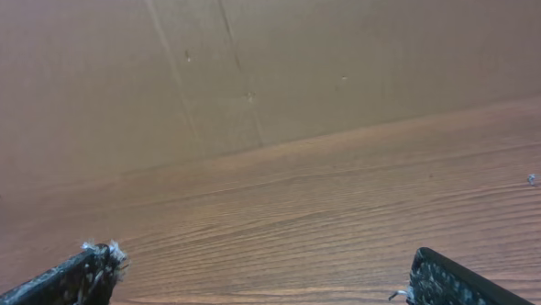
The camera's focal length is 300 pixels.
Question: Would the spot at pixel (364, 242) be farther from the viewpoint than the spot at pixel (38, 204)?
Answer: Nope

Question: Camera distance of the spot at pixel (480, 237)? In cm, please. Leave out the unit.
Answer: 29.8

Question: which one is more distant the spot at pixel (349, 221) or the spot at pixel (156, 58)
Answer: spot at pixel (156, 58)

